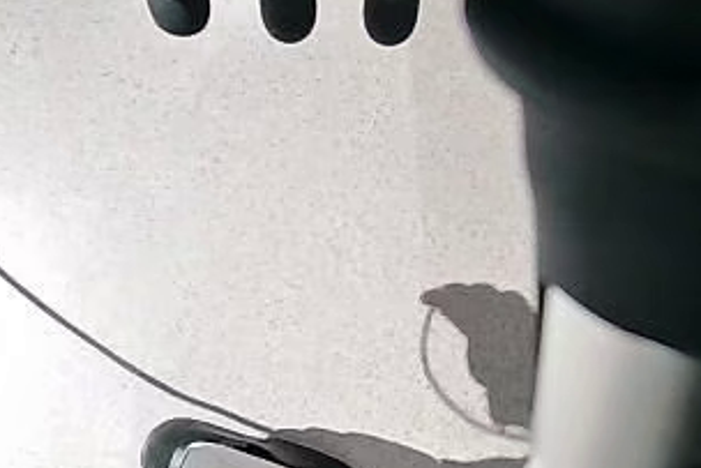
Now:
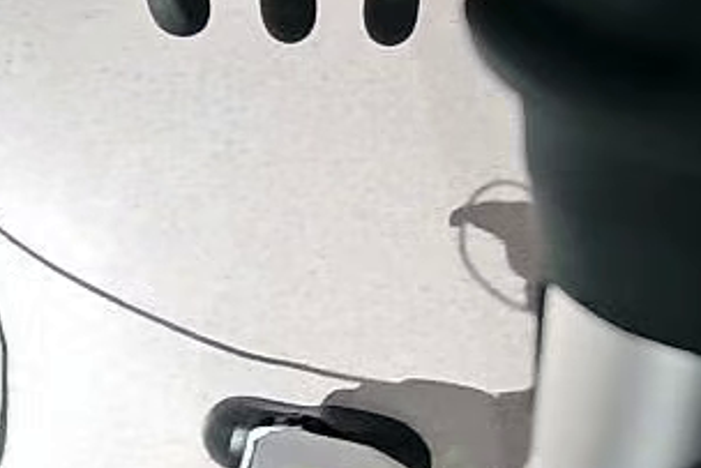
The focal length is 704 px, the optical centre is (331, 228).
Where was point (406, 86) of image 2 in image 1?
[396, 127]
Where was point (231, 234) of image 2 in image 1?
[205, 251]
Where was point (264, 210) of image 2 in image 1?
[241, 234]
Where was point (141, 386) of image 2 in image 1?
[89, 390]
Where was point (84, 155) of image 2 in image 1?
[71, 154]
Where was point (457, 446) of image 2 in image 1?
out of view
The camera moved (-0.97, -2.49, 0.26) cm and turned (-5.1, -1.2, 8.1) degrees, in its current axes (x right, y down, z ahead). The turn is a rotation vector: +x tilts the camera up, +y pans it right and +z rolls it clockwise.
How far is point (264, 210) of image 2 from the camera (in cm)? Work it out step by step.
Match in image 1: (241, 234)
Lens distortion: small
With the camera's turn undone = (241, 234) rotated by (5.1, 1.2, -8.1) degrees = (253, 183)
Disparity in y = 183 - 210 = -27 px
Pixels from centre = 183 - 228 = -45 px
Depth = (focal length · move down - pixels from centre · move ahead) / disparity = (704 · (-2.49) - (-45) · 0.26) / (-27) = (-1752.96 - (-11.7)) / (-27) = -1741.26 / (-27) = 64.5 cm
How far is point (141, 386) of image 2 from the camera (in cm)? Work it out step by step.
Match in image 1: (89, 390)
Lens distortion: small
With the camera's turn undone = (89, 390) rotated by (5.1, 1.2, -8.1) degrees = (130, 355)
Disparity in y = 355 - 386 = -31 px
Pixels from centre = 355 - 228 = 127 px
Depth = (focal length · move down - pixels from centre · move ahead) / disparity = (704 · (-2.49) - 127 · 0.26) / (-31) = (-1752.96 - 33.02) / (-31) = -1785.98 / (-31) = 57.6 cm
